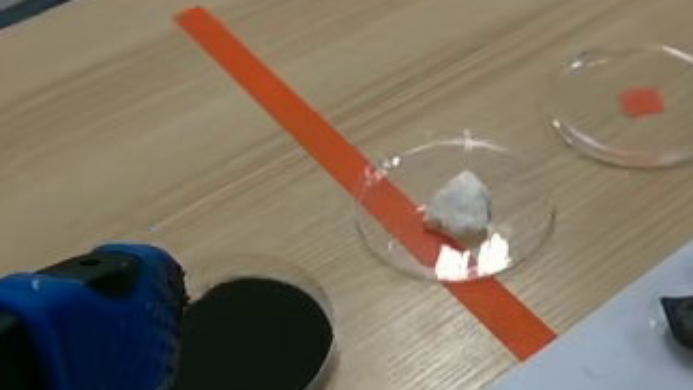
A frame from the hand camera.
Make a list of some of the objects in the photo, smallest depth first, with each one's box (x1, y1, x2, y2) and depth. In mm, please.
- white rock: [425, 171, 491, 242], 375 mm
- clear petri dish: [356, 133, 554, 283], 386 mm

